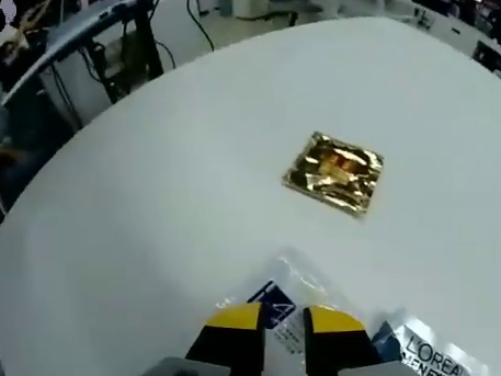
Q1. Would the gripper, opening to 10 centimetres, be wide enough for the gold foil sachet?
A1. yes

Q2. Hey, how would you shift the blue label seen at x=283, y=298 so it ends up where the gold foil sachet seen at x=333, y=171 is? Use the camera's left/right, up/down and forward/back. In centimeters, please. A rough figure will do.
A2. right: 4 centimetres, then up: 8 centimetres, then forward: 5 centimetres

